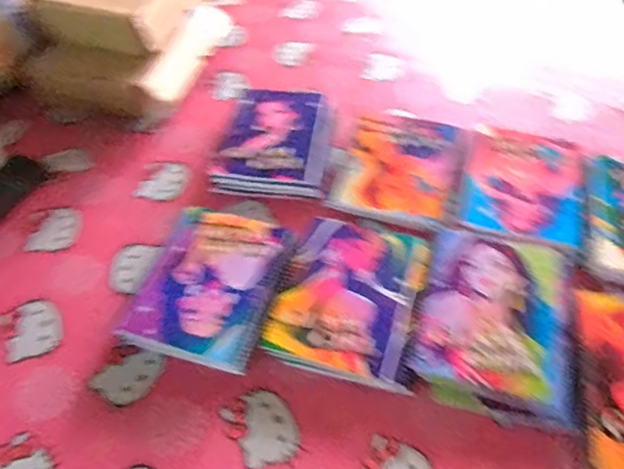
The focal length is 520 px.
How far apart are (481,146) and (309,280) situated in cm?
33.3

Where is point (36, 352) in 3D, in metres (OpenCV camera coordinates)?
(-0.333, 0.142, 0.630)

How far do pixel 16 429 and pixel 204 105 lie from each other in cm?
56.3

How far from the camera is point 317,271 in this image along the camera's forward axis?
65.2 centimetres

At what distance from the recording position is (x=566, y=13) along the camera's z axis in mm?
1434

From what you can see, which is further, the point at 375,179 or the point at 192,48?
the point at 192,48

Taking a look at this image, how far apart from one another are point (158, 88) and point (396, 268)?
528 millimetres

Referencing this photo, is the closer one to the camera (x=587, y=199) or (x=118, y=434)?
(x=118, y=434)

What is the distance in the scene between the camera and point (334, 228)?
2.289ft

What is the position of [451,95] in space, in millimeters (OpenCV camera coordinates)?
(237, -237, 889)

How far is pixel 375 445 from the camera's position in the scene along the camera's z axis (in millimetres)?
544

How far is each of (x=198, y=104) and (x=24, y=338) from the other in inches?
18.39

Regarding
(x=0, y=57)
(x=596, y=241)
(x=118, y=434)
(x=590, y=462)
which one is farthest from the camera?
(x=0, y=57)

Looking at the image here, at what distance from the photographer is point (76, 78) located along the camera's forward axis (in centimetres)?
90.6

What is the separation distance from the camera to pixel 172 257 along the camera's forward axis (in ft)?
2.179

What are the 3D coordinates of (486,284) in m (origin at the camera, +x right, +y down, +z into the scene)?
(0.208, 0.059, 0.625)

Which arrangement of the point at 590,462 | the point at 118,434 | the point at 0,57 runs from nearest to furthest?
the point at 590,462
the point at 118,434
the point at 0,57

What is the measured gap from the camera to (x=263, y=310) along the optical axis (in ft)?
2.049

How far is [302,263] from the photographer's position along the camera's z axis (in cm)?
66.1

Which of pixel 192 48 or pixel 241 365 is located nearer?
pixel 241 365

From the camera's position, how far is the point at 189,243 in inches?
26.54

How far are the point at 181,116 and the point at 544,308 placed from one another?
63.7 cm

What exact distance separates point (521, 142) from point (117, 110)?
0.652 m
